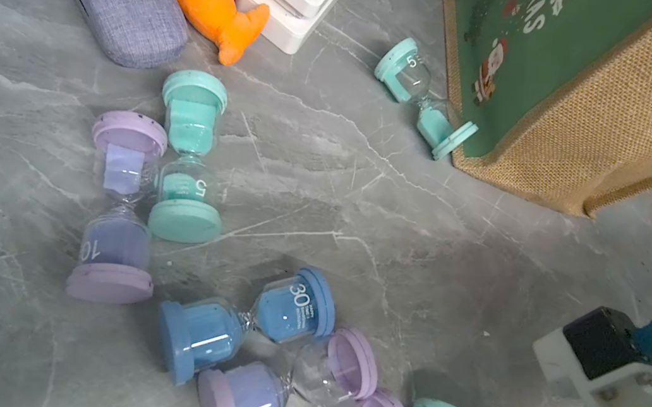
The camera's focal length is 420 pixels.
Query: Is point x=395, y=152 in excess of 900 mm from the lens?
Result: no
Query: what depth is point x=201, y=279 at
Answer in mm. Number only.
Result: 270
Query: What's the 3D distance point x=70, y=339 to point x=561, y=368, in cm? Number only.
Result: 26.5
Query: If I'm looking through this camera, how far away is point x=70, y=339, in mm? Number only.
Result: 226
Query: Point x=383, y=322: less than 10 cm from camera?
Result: no
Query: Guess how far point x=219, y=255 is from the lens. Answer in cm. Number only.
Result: 28.1
